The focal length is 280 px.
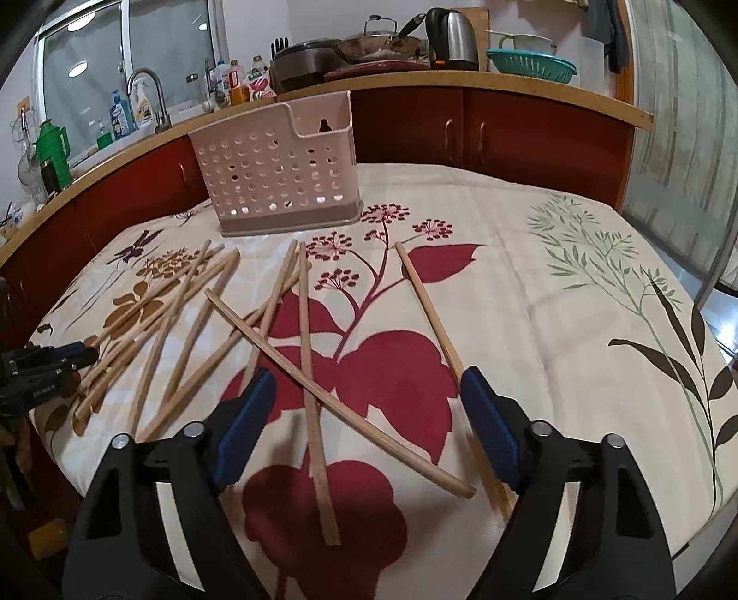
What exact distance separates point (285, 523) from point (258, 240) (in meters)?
0.285

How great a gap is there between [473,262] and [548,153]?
449 millimetres

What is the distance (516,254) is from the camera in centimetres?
24.0

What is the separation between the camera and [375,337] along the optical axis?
0.184m

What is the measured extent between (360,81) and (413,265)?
2.178ft

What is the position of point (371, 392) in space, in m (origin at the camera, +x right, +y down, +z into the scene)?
(0.001, 0.054, 0.155)

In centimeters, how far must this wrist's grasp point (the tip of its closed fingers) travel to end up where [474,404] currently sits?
5.0

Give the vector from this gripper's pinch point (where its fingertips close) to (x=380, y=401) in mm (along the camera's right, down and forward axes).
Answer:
(5, 21, 21)

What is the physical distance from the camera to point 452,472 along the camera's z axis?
11.5cm

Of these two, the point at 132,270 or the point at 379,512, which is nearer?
the point at 379,512

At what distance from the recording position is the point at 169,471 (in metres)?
0.050

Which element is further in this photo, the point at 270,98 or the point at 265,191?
the point at 270,98

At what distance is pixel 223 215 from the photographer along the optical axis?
1.023 feet

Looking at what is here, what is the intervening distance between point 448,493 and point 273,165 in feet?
1.012

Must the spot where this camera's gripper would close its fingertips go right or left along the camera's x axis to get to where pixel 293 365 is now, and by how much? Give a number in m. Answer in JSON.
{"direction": "left", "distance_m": 0.046}

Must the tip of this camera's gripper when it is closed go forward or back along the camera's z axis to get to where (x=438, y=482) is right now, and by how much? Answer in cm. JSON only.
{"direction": "back", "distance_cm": 1.8}

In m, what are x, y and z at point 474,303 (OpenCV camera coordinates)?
(0.077, 0.005, 0.198)

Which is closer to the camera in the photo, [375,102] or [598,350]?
[598,350]

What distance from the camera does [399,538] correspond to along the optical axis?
3.66 inches

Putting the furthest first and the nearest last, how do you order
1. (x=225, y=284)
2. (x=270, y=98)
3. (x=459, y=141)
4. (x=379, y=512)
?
(x=270, y=98)
(x=459, y=141)
(x=225, y=284)
(x=379, y=512)

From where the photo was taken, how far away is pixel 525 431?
2.73 inches

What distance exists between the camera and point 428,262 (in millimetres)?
241

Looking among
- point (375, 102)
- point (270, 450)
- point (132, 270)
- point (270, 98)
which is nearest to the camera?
point (270, 450)

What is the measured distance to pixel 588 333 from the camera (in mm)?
162

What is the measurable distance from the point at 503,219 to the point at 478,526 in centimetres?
29.9

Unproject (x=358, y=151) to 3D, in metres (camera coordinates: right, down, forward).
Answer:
(-0.033, -0.433, 0.771)

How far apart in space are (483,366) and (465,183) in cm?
33.9
